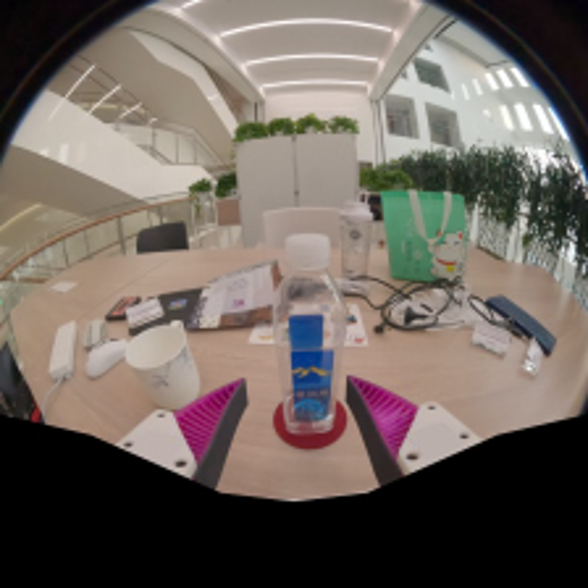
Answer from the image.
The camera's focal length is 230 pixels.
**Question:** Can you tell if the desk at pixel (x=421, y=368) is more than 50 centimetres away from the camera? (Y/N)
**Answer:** N

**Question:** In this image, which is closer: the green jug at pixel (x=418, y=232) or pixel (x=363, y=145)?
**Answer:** The green jug at pixel (x=418, y=232)

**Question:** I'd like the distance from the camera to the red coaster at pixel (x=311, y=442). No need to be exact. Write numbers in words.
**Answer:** Twenty-two centimetres

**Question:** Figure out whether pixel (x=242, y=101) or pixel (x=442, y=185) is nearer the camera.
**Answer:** Pixel (x=442, y=185)

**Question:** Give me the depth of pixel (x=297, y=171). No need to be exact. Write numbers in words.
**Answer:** Two hundred fifty-six centimetres

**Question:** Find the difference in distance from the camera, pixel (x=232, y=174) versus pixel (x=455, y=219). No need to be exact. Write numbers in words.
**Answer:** Two hundred thirty-five centimetres

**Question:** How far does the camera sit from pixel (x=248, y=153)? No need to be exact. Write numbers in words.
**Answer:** Two hundred fifty-two centimetres

